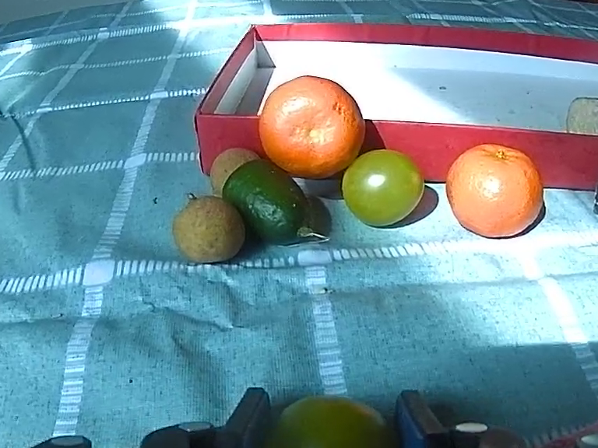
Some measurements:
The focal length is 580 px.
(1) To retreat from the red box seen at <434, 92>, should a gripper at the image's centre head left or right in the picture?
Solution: left
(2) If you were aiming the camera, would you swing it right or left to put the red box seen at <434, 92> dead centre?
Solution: right
